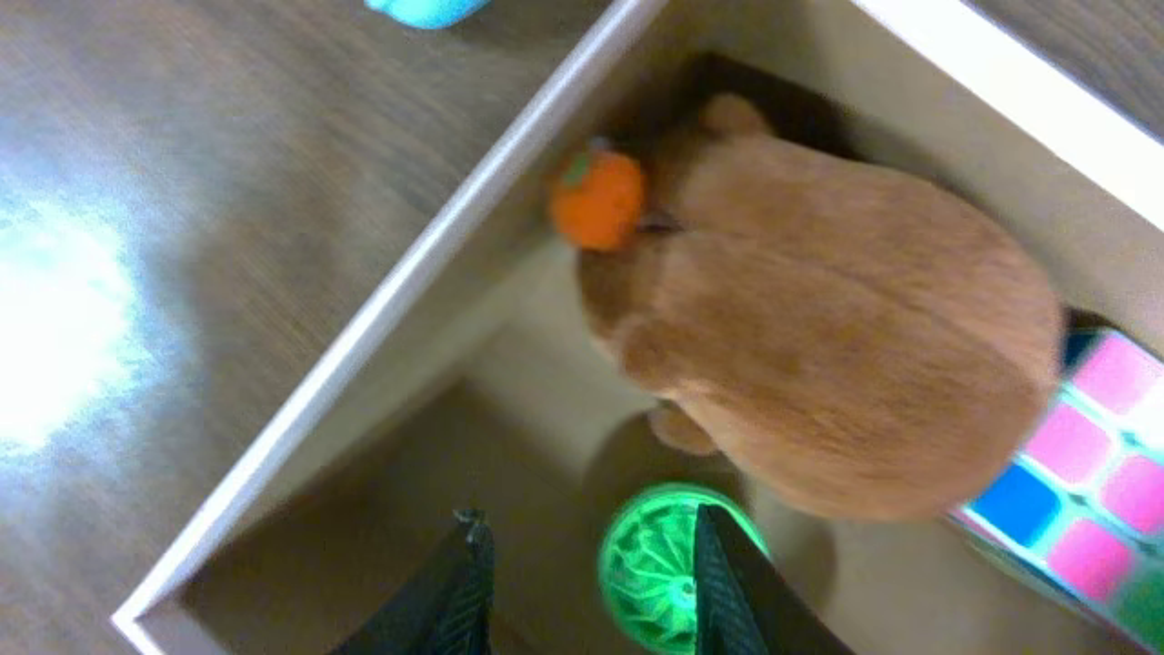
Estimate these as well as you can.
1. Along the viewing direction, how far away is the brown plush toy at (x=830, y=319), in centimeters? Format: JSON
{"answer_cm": 10}
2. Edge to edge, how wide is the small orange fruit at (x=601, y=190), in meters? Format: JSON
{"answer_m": 0.02}
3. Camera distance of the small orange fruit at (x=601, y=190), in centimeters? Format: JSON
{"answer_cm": 12}
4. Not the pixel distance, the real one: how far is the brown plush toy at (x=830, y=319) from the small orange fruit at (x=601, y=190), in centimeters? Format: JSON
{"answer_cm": 5}
